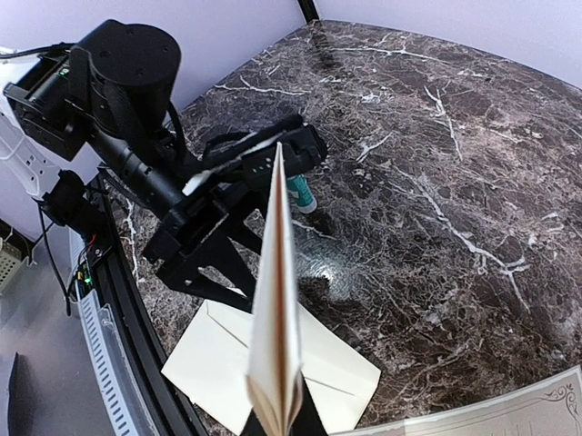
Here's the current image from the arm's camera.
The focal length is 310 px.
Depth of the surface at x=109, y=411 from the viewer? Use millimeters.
309mm.
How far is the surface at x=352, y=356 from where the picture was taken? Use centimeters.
26.5cm.
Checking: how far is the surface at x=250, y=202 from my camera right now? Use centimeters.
26.2cm.
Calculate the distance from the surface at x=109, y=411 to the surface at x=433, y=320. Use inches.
15.8in.
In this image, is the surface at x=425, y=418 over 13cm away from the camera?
Yes.
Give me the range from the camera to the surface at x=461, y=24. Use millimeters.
454mm.
